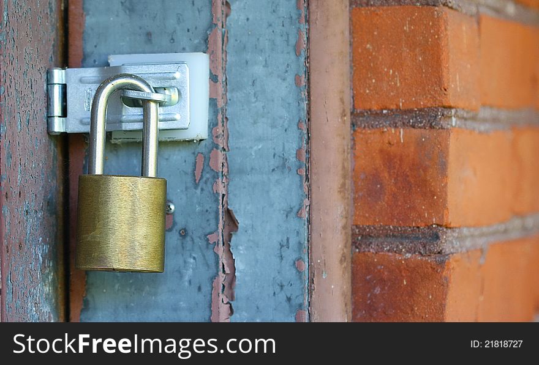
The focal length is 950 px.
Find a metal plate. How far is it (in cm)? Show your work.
Position in the image: (116, 107)
Endpoints: (49, 117), (188, 93)
Apparent size = √((188 − 49)² + (117 − 93)²) = 141 px
Actual size ≈ 8.5 cm
Depth = focal length × actual size / apparent size = 950 × 8.5 / 141 = 57.3 cm
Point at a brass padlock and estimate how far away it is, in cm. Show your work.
Position in the image: (121, 198)
Endpoints: (119, 269), (125, 73)
Apparent size = √((125 − 119)² + (269 − 73)²) = 196 px
Actual size ≈ 11.0 cm
Depth = focal length × actual size / apparent size = 950 × 11.0 / 196 = 53.3 cm
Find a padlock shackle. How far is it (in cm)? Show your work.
Position in the image: (101, 123)
Endpoints: (120, 73), (142, 175)
Apparent size = √((142 − 120)² + (175 − 73)²) = 104 px
Actual size ≈ 6.0 cm
Depth = focal length × actual size / apparent size = 950 × 6.0 / 104 = 54.8 cm
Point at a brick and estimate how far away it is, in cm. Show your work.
Position in the image: (436, 176)
Endpoints: (353, 178), (533, 176)
Apparent size = √((533 − 353)² + (178 − 176)²) = 180 px
Actual size ≈ 11.3 cm
Depth = focal length × actual size / apparent size = 950 × 11.3 / 180 = 59.6 cm
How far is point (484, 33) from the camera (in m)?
0.64
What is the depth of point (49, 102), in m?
0.57
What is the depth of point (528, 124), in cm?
69.7
